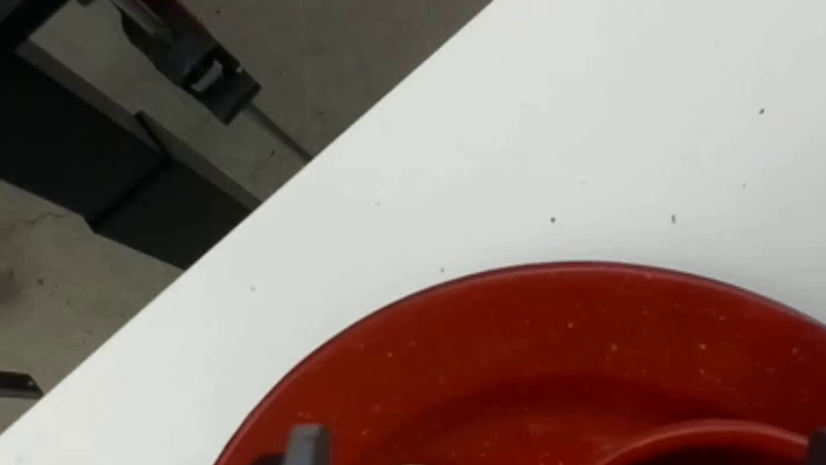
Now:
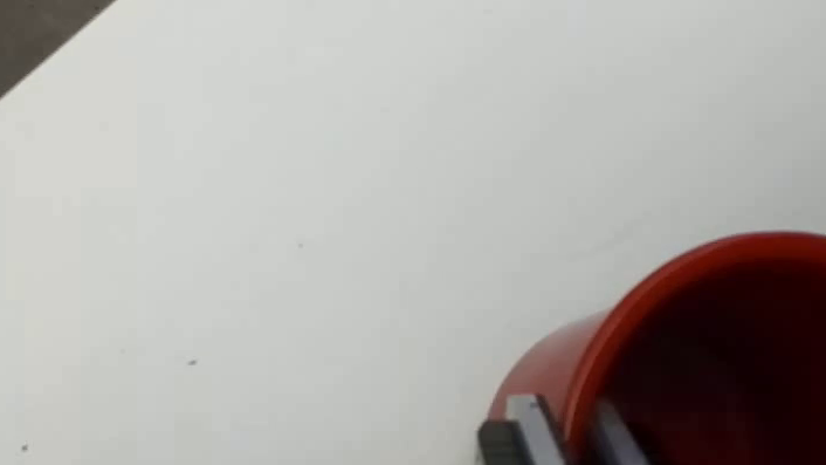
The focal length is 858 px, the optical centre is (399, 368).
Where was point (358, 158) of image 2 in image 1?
out of view
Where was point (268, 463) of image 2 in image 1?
out of view
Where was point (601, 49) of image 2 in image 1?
out of view
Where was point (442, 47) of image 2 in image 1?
out of view
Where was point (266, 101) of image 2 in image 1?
out of view
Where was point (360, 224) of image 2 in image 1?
out of view
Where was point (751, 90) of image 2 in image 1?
out of view
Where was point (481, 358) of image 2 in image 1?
out of view
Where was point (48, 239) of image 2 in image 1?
out of view
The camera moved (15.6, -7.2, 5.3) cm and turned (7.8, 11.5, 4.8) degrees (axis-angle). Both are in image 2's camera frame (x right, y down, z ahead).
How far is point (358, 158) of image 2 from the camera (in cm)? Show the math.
Same point in image 1: out of view, so can't triangulate
Estimated depth ≈ 25.6 cm
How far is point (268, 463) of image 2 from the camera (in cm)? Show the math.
Same point in image 1: out of view, so can't triangulate
Estimated depth ≈ 24.0 cm
